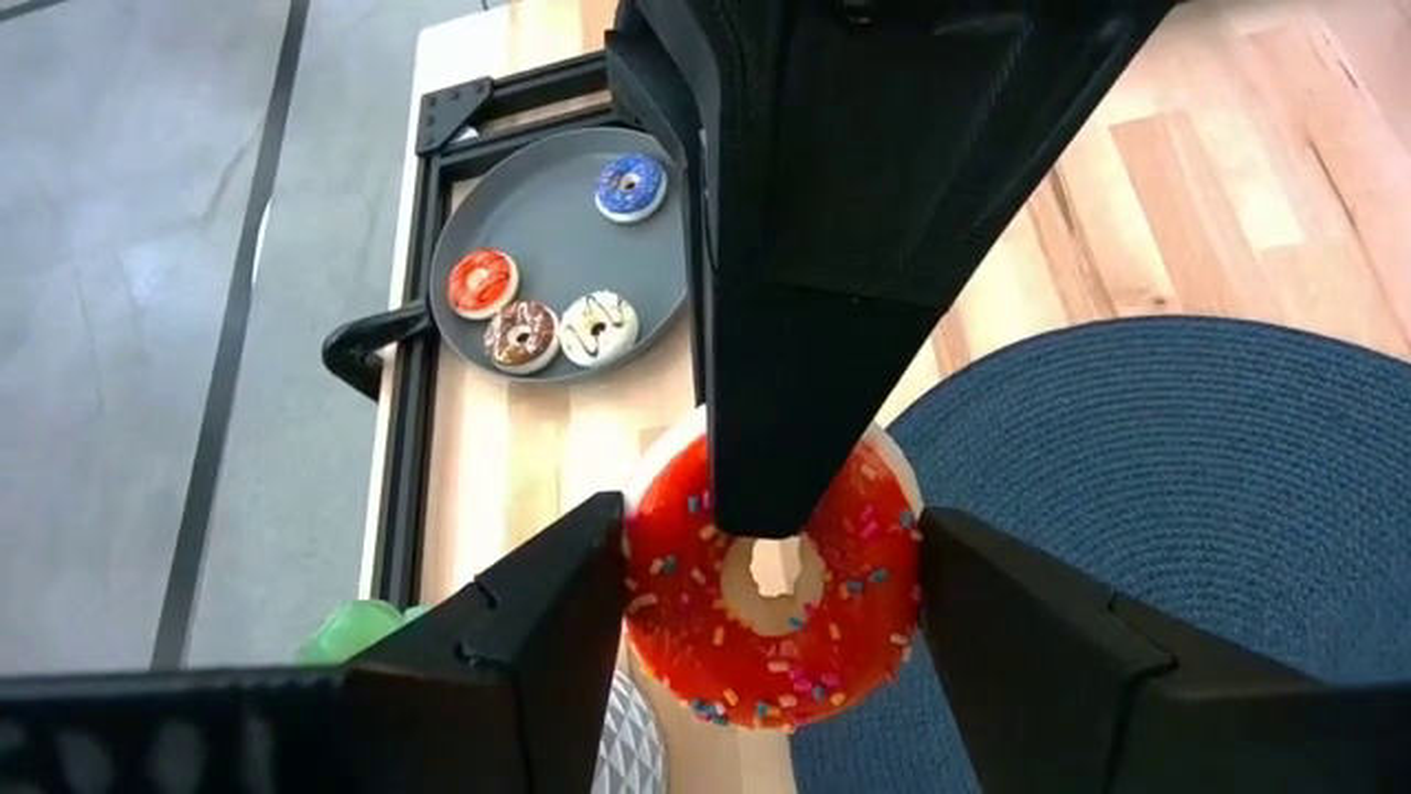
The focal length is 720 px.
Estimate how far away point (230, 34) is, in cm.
228.0
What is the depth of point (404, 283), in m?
0.501
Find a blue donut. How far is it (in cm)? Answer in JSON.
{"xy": [629, 195], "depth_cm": 47.8}
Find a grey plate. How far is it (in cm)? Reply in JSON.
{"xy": [532, 217], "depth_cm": 50.5}
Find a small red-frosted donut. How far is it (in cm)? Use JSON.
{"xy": [772, 660], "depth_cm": 10.0}
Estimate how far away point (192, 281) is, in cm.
189.0
